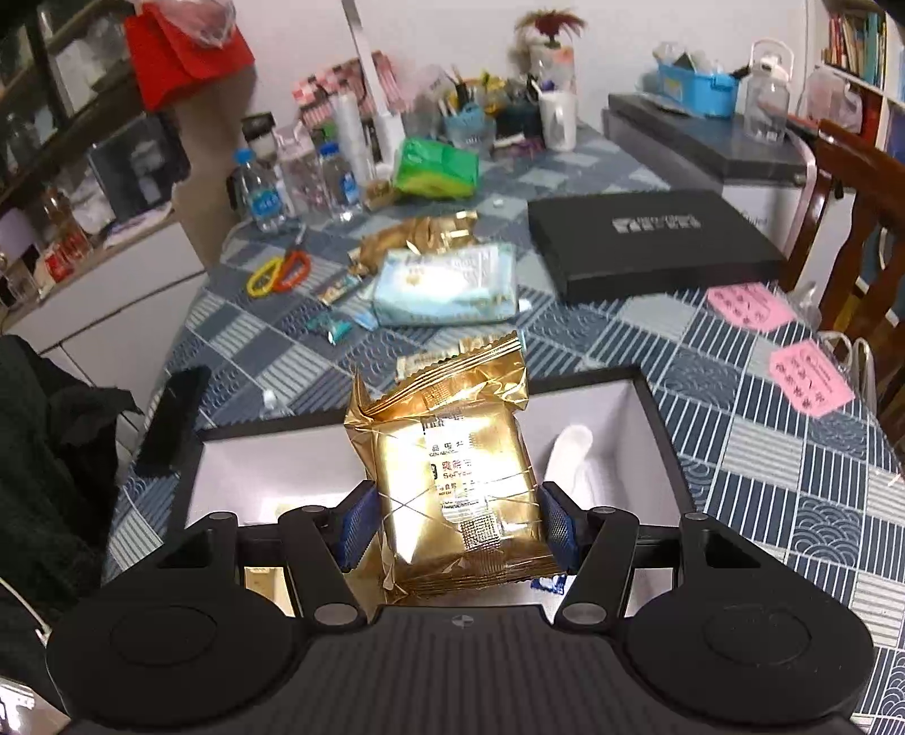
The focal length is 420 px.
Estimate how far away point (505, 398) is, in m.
0.144
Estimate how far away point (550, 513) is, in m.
0.114
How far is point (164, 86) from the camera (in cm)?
49.7
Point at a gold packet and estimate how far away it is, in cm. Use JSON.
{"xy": [441, 448], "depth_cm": 13.4}
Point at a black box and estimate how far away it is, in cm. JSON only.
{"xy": [604, 246], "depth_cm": 46.4}
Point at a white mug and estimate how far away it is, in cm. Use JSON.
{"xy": [557, 106], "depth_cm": 68.7}
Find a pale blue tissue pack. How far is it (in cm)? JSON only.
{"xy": [463, 284], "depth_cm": 44.8}
